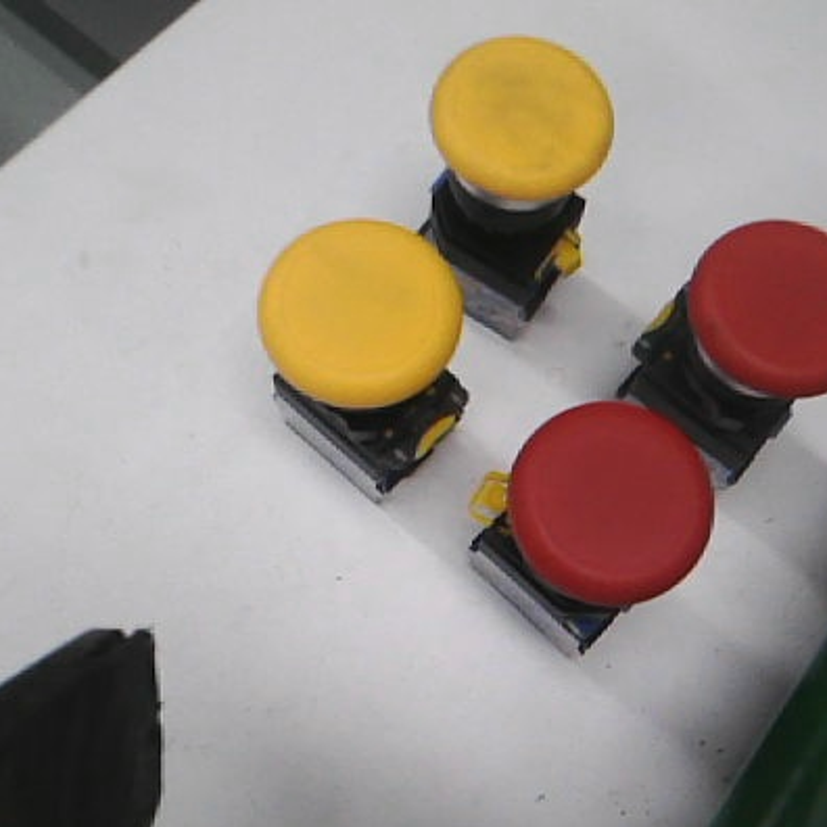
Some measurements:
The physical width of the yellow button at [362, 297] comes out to 3.7 cm.
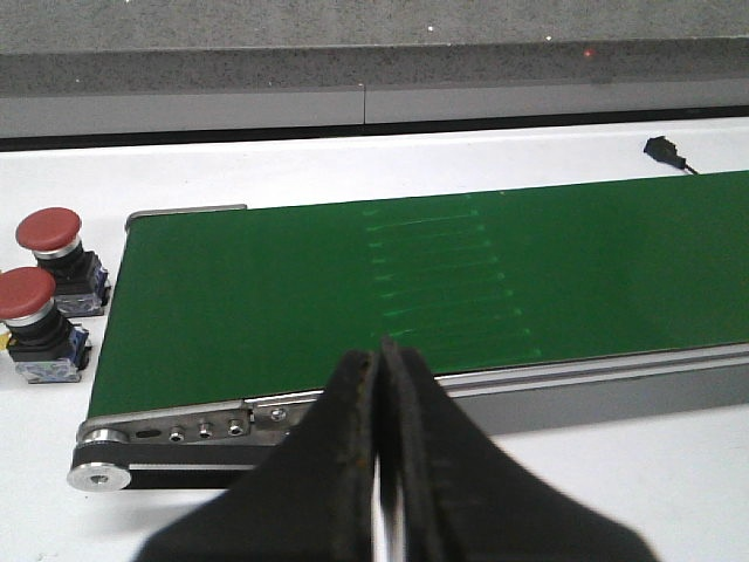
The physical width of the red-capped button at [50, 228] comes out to 3.7 cm.
